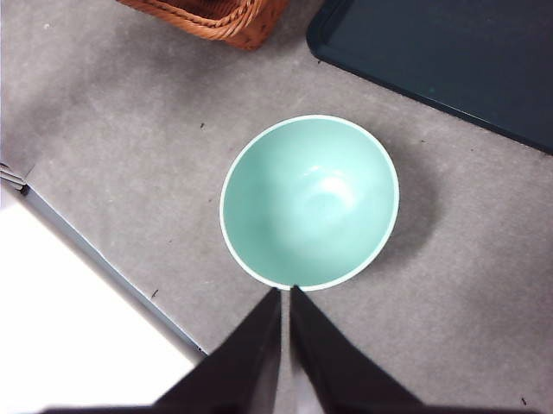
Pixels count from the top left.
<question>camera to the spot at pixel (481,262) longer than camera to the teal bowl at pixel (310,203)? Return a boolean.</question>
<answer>False</answer>
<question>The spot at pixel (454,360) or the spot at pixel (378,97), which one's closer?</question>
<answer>The spot at pixel (454,360)</answer>
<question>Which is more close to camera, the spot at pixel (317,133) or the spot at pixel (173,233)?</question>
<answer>The spot at pixel (317,133)</answer>
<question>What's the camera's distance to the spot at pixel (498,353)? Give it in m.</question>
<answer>0.241 meters</answer>
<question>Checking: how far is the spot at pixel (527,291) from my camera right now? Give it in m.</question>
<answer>0.245 meters</answer>
